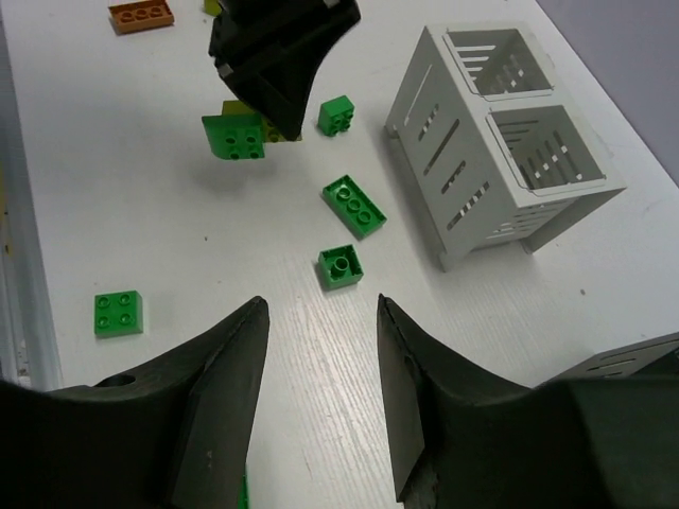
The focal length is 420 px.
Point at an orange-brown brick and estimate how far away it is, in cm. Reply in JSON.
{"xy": [138, 16], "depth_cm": 46.5}
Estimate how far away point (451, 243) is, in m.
0.391
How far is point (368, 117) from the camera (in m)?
0.477
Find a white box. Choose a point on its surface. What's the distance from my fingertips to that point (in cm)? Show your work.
Where the fingertips would meet: at (322, 307), depth ≈ 14.9 cm
White box: at (510, 164), depth ≈ 31.0 cm
Forward = object depth − fingertip depth = 31.0 − 14.9 = 16.1 cm
Right of the fingertips ≈ 13.4 cm
Down from the fingertips ≈ -8.8 cm
Straight-line distance = √(forward² + right² + down²) = √(16.1² + 13.4² + (-8.8)²) = 22.7 cm
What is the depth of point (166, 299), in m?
0.357
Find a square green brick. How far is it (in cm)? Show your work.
Pixel: (119, 313)
Edge pixels: (116, 293), (119, 335)
Apparent size = √((119 − 116)² + (335 − 293)²) = 42 px
Actual size ≈ 3.4 cm
Depth = focal length × actual size ÷ apparent size = 420 × 3.4 ÷ 42 = 34.0 cm
